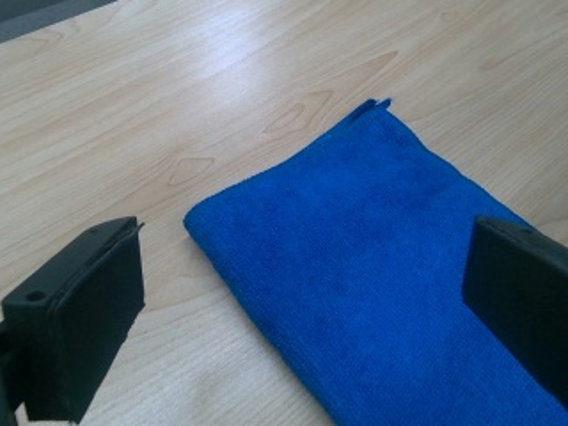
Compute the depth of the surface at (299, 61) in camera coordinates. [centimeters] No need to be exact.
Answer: 28 cm
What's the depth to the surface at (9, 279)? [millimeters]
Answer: 178 mm
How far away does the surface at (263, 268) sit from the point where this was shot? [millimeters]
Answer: 178 mm
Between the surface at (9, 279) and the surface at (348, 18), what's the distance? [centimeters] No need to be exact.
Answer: 30 cm
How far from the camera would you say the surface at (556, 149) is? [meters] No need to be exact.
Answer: 0.25 m
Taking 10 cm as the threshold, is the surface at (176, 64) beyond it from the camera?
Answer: yes
